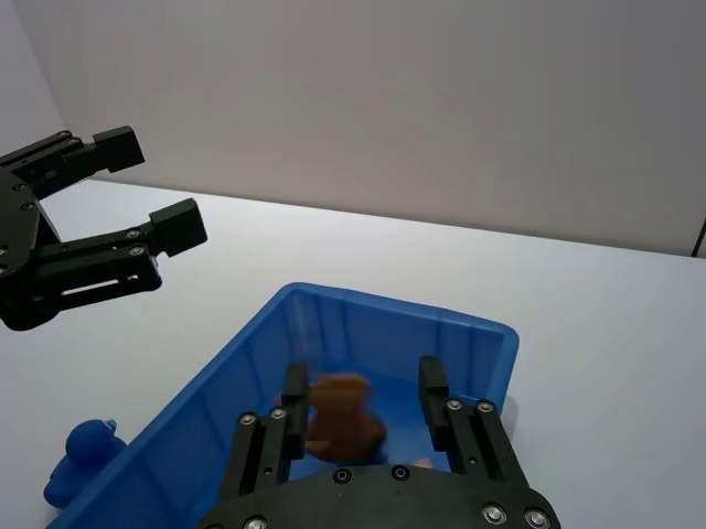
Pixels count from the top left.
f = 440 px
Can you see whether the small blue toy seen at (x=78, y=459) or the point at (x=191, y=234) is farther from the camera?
The small blue toy seen at (x=78, y=459).
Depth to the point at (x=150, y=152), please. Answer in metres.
0.728 m.
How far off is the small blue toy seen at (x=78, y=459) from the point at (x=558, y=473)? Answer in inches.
12.1 in.
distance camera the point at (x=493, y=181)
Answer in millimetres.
505 mm.
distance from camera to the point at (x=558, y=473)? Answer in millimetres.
275 mm.
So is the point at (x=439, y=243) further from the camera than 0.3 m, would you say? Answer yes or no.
Yes.
